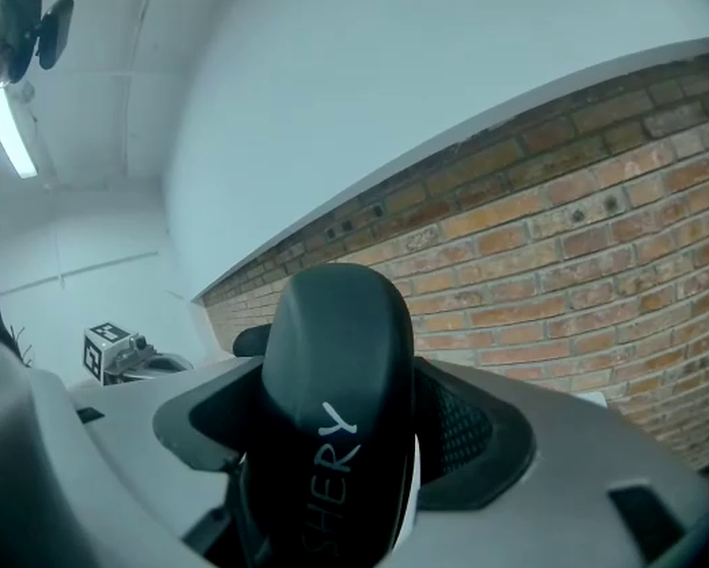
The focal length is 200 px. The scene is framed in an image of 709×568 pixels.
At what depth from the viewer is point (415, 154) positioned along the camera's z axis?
1.184 feet

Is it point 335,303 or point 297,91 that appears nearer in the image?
point 335,303

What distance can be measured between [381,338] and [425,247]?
0.476m

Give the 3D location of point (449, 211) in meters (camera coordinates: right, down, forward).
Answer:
(0.231, -0.168, 0.457)

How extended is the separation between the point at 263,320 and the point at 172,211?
1722mm

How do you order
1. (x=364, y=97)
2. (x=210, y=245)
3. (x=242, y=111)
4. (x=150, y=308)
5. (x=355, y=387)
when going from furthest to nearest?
(x=150, y=308) → (x=210, y=245) → (x=242, y=111) → (x=364, y=97) → (x=355, y=387)

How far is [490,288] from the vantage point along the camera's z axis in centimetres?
45.7

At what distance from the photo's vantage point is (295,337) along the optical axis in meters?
0.093

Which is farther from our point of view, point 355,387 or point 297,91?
point 297,91

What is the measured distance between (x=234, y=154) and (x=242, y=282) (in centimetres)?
80.4

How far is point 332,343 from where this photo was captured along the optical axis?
0.300 feet

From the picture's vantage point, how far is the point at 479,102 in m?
0.237

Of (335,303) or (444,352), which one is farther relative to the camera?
(444,352)

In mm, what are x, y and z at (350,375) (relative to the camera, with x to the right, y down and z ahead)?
(-1, 40, 88)

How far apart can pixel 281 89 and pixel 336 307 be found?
0.700 meters

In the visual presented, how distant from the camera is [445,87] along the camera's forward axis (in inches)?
9.94

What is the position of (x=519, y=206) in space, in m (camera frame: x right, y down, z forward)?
(0.359, -0.157, 0.367)

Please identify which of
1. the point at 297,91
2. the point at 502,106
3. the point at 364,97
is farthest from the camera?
the point at 297,91

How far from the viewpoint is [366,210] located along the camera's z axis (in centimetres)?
58.0

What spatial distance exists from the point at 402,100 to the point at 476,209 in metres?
0.283

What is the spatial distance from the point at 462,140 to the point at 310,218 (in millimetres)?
456

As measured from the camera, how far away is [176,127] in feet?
3.535

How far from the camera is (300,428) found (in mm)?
83
